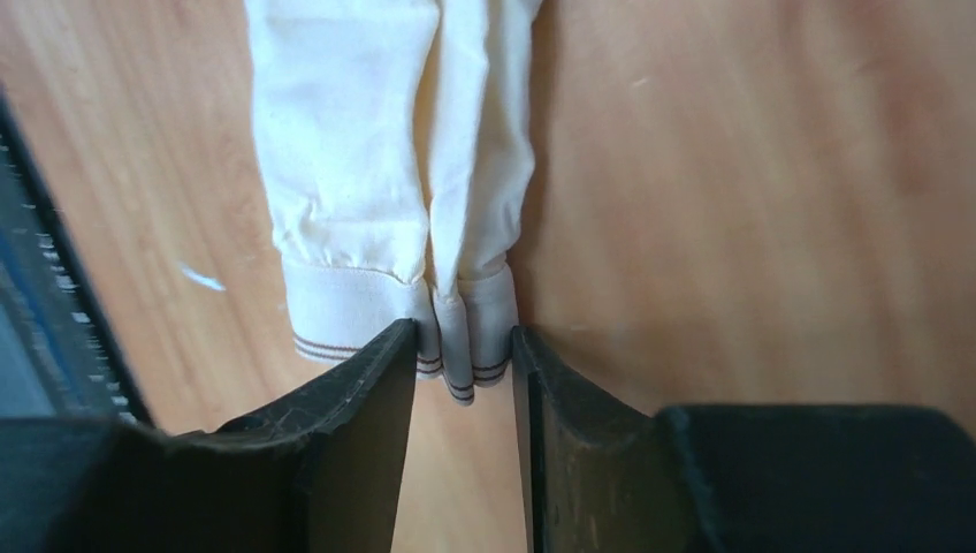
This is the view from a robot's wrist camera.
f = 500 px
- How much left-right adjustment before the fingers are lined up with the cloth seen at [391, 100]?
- left: 1.8 cm
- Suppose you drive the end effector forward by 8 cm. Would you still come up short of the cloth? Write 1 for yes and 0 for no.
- 0
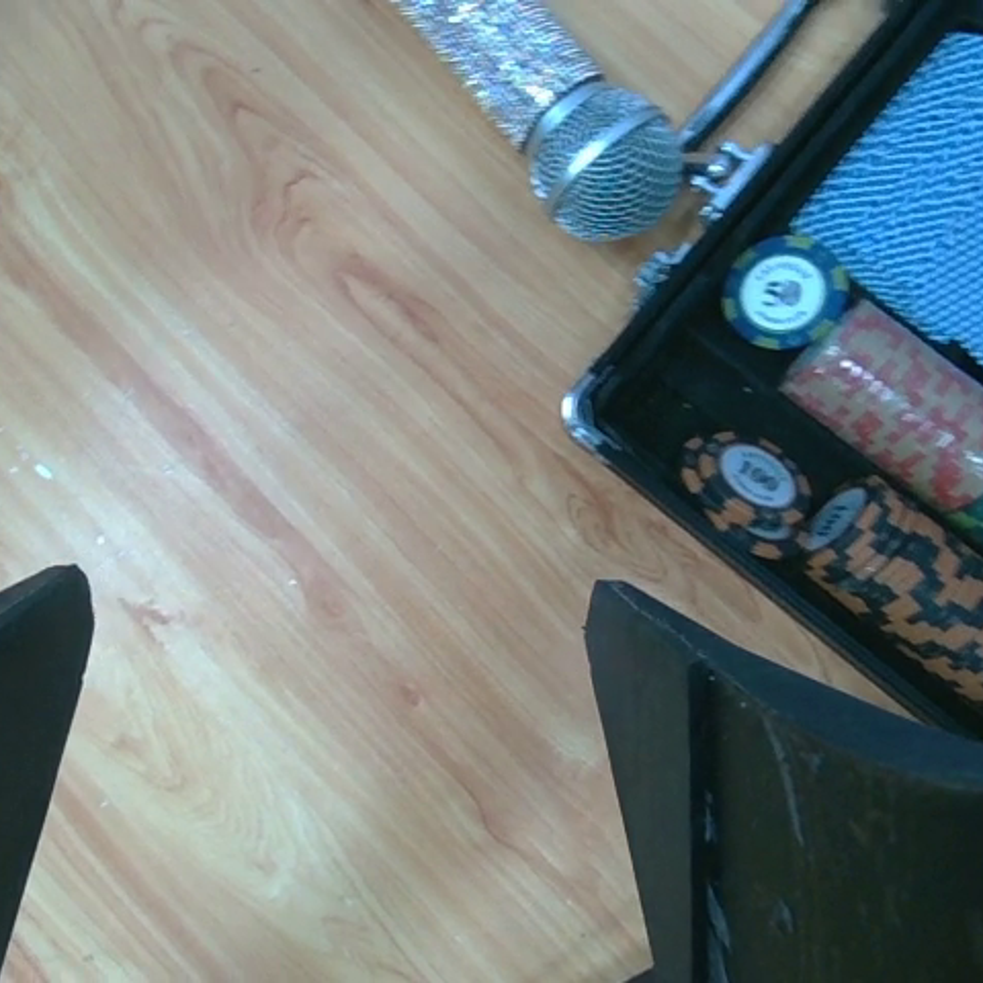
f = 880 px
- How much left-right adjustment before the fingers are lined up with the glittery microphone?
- right: 7.8 cm
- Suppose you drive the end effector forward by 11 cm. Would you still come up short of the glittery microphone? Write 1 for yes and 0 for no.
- 1
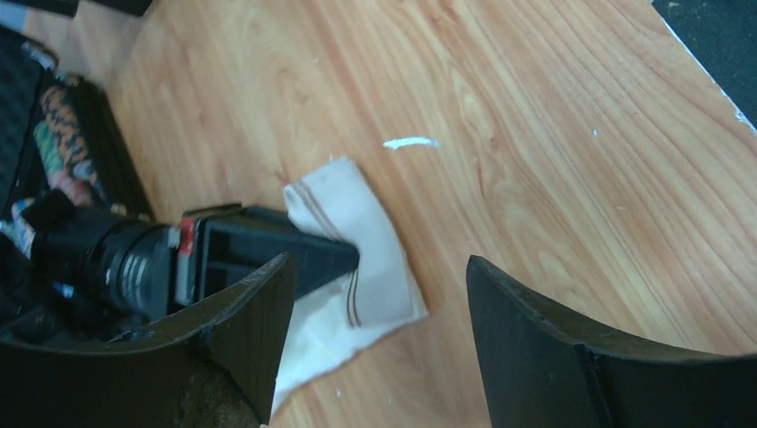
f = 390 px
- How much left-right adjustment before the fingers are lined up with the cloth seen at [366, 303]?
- left: 0.9 cm
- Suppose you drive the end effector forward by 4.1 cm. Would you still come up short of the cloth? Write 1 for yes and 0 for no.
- 0
